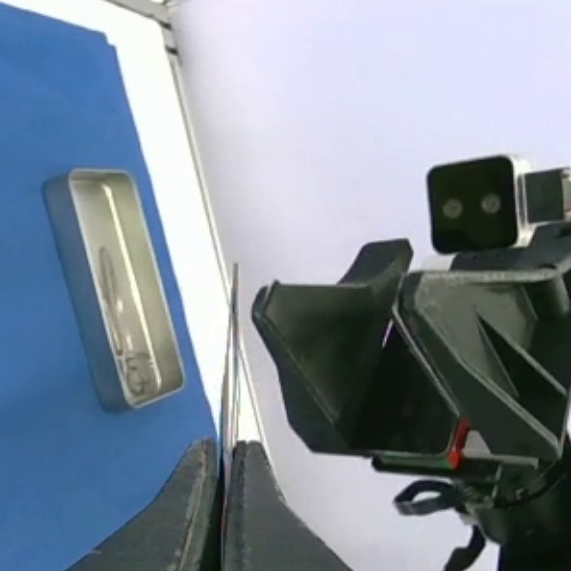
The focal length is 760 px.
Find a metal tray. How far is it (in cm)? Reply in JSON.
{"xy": [102, 237], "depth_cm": 66.7}
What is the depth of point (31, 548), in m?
0.531
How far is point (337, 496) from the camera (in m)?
0.893
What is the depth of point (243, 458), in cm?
12.8
